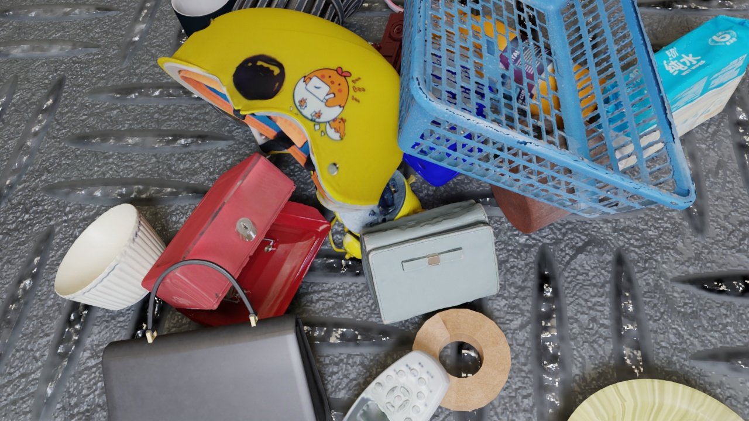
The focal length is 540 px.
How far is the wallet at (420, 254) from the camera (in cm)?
53.9
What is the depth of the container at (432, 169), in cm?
61.2
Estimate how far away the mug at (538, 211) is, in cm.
58.4
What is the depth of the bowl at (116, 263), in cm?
58.0
